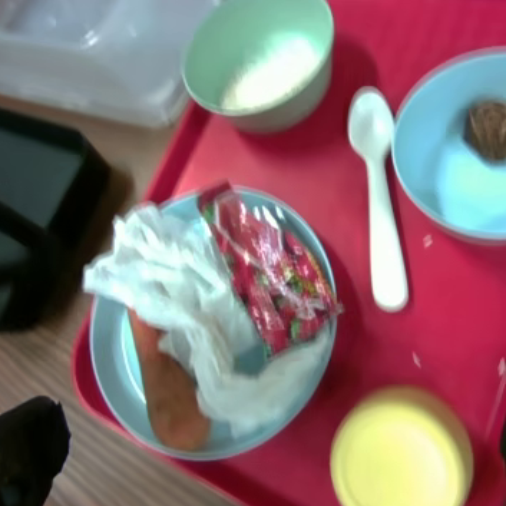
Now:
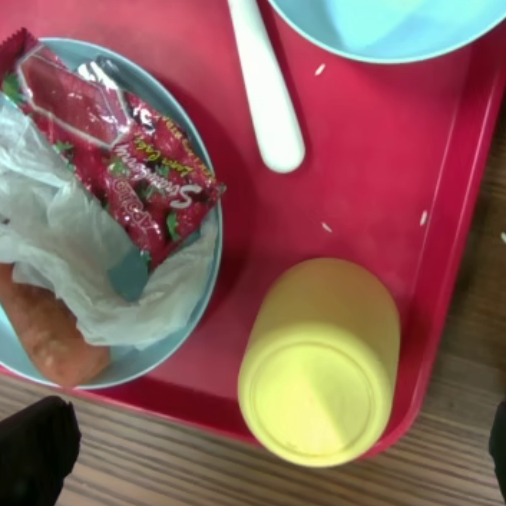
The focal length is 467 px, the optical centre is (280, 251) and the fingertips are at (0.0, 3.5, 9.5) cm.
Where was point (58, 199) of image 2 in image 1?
[214, 295]
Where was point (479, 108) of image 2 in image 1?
out of view
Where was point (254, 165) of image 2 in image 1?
[366, 302]
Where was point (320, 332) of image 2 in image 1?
[408, 410]
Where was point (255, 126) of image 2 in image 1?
[372, 273]
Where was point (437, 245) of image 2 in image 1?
out of view
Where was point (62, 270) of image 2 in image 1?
[206, 341]
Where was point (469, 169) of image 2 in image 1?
out of view
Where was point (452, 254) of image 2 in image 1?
out of view
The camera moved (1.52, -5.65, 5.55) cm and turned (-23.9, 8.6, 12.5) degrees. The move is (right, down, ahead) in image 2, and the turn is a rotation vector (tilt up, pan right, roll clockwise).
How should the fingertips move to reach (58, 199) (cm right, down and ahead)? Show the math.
Match in image 1: (214, 295)
Lens distortion: small
With the camera's turn undone = (214, 295) rotated by (23.9, -8.6, -12.5) degrees = (125, 117)
Parallax in y = 117 - 199 = -82 px
Pixels from centre = 117 - 251 = -134 px
Depth = (focal length * move down - pixels from centre * move ahead) / parallax = (467 * (-5.65) - (-134) * 5.55) / (-82) = (-2638.55 - (-743.7)) / (-82) = -1894.85 / (-82) = 23.1 cm
Right of the camera = (x - centre x) * depth / focal length = (58 - 280) * 23.1 / 467 = -11.0 cm
Down from the camera = (y - centre y) * depth / focal length = (199 - 251) * 23.1 / 467 = -2.6 cm
Offset = (right, down, depth) - fingertips = (-11.0, -2.6, 23.1) - (0.0, 3.5, 9.5) = (-11.0, -6.1, 13.6) cm
Is that point where the fingertips would close? no
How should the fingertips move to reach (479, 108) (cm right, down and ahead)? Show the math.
Match in image 1: out of view, so can't triangulate
Depth ~ 20.7 cm
Right of the camera = (x - centre x) * depth / focal length = (479 - 280) * 20.7 / 467 = 8.8 cm
Down from the camera = (y - centre y) * depth / focal length = (108 - 251) * 20.7 / 467 = -6.3 cm
Offset = (right, down, depth) - fingertips = (8.8, -6.3, 20.7) - (0.0, 3.5, 9.5) = (8.8, -9.8, 11.2) cm
Is that point where the fingertips would close? no
